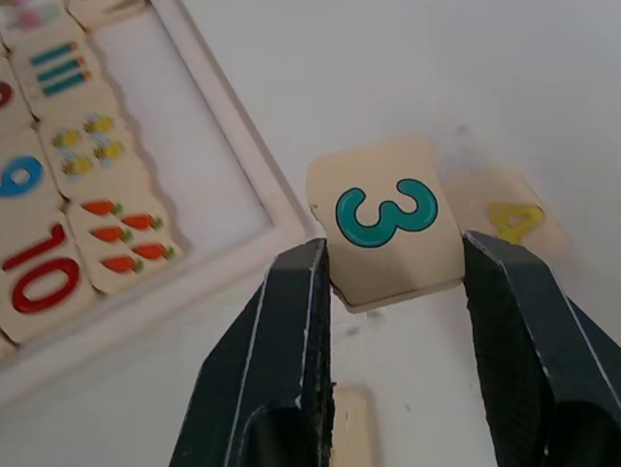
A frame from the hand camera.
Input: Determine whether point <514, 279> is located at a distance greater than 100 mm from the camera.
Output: No
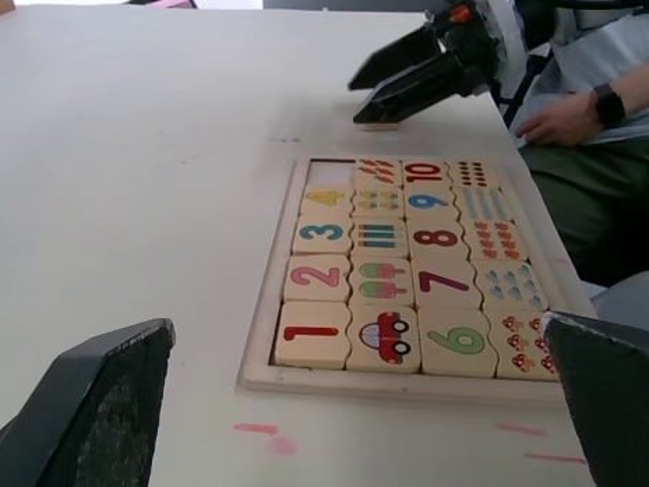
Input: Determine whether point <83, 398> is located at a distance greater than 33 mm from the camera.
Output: Yes
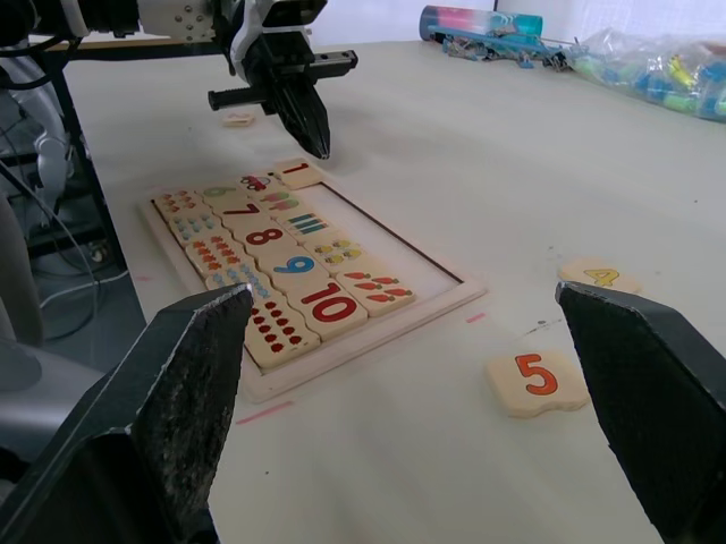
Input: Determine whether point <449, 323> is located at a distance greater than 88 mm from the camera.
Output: Yes
